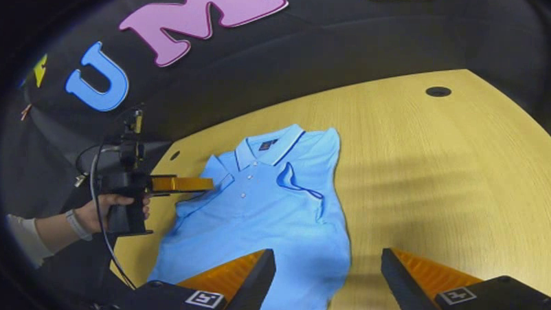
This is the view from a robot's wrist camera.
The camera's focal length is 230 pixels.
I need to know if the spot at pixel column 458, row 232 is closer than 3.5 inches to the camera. No.
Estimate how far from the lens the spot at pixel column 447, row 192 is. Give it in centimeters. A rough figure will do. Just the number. 22
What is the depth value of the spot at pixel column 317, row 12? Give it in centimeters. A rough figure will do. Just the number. 40
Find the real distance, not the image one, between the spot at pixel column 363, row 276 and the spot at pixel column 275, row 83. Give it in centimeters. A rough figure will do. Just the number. 57
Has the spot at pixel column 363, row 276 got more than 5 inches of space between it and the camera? Yes.
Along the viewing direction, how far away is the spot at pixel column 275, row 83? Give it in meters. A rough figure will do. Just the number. 0.61
